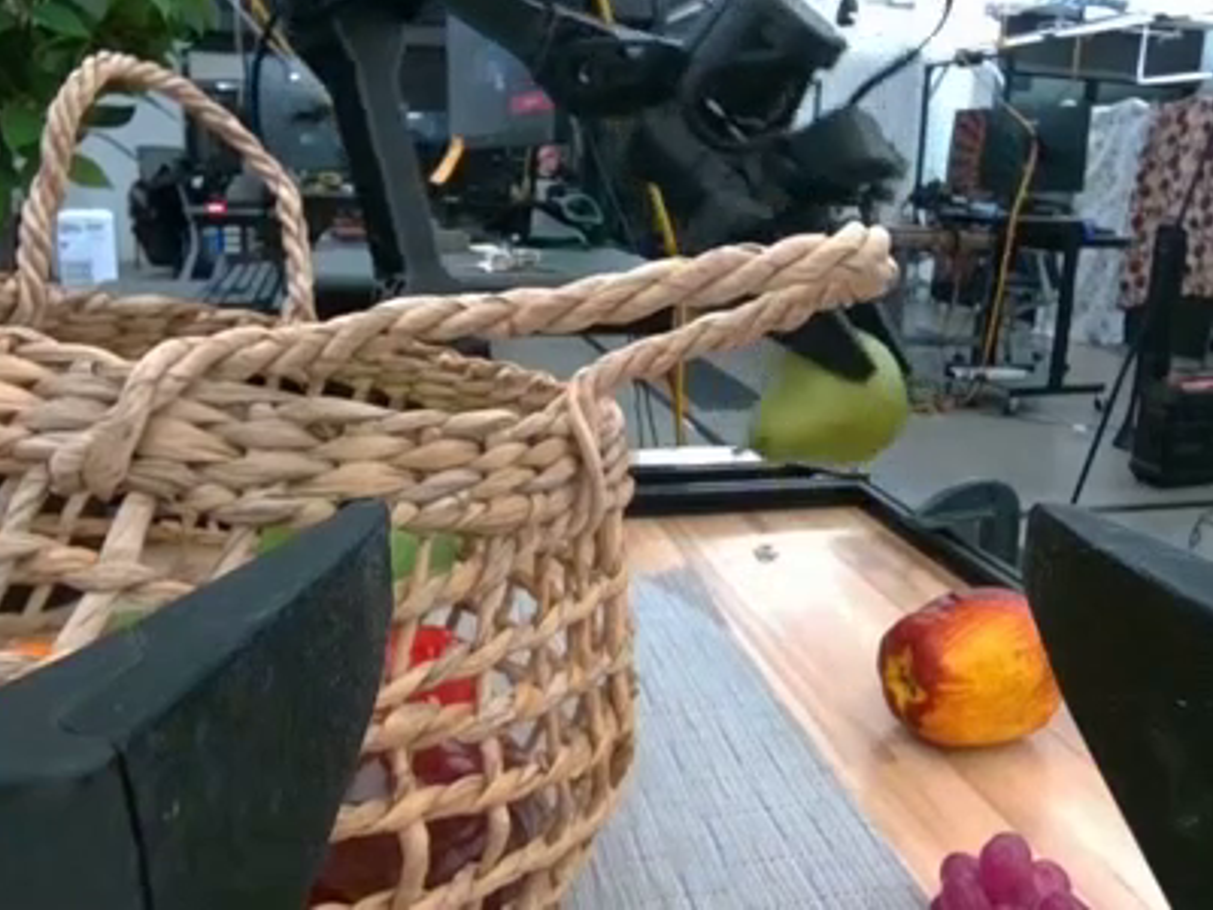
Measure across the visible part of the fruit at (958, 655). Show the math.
Physical span ≈ 7.1 cm
Edge pixels: (939, 597), (988, 744)
Span in the image = √((988 - 939)² + (744 - 597)²) = 155 px
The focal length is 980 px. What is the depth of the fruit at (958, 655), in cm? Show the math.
Depth = focal length · physical span / span in the image = 980 · 7.1 / 155 = 44.9 cm
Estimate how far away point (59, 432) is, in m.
0.189
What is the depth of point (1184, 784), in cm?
8.1
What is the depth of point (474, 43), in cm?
127.8
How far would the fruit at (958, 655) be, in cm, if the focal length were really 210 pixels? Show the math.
Depth = focal length · physical span / span in the image = 210 · 7.1 / 155 = 9.6 cm
